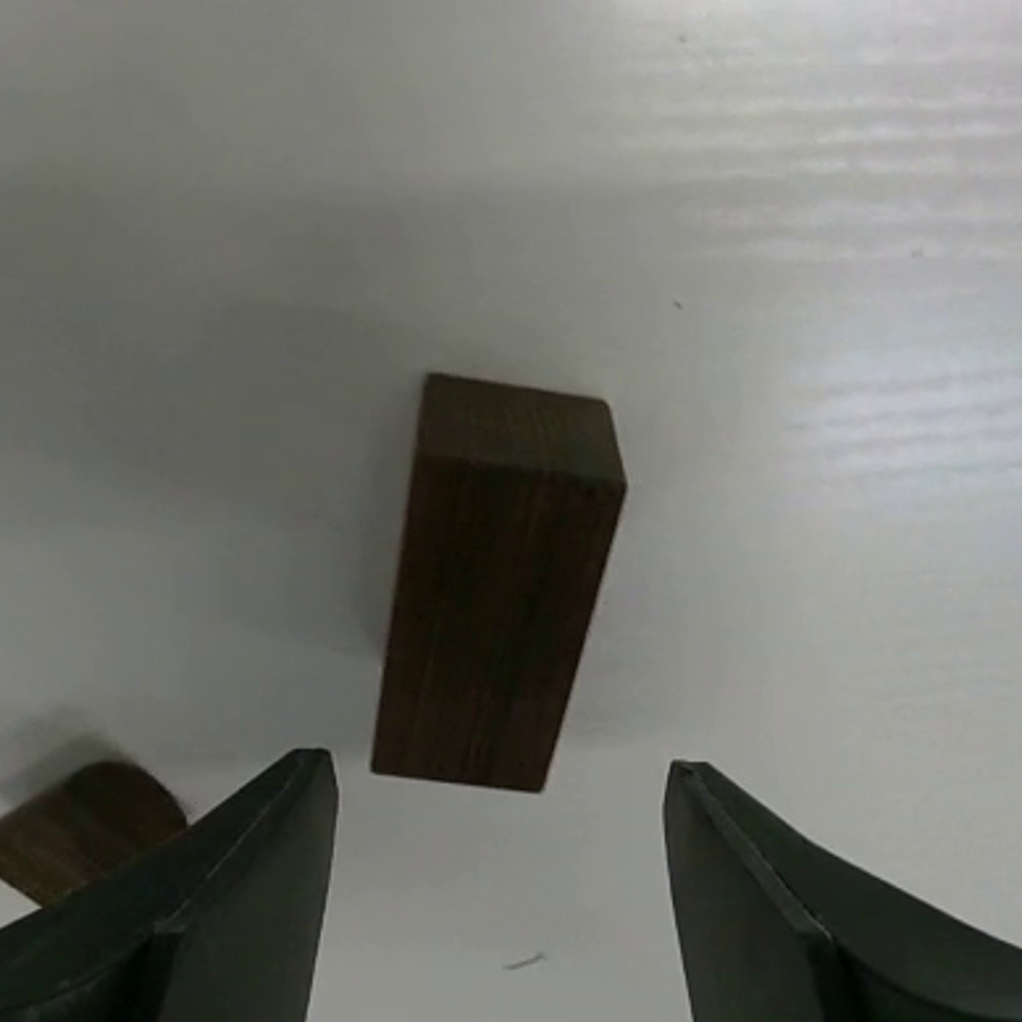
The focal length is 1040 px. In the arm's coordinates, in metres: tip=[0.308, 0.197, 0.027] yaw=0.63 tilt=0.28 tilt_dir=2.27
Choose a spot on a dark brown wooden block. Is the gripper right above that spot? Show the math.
Dark brown wooden block: at (518, 482)
Spot straight below the gripper: (493, 710)
Error right in the picture ≈ 0.004 m
Error up in the picture ≈ 0.039 m
Picture right, in the arm's axes = (cos(yaw), sin(yaw)) = (cos(0.63), sin(0.63)) = (0.808, 0.589)
Picture up, in the arm's axes = (-sin(yaw), cos(yaw)) = (-0.589, 0.808)
Move = error right × picture right + error up × picture up = 0.004 × (0.808, 0.589) + 0.039 × (-0.589, 0.808) = (-0.020, 0.034) m
Target = tip + move = (0.308, 0.197) + (-0.020, 0.034) = (0.288, 0.231) m
Distance to move = √((-0.020)² + 0.034²) = 0.039 m
Lined up (within 0.02 m)? 0.039 ≥ 0.02, so no
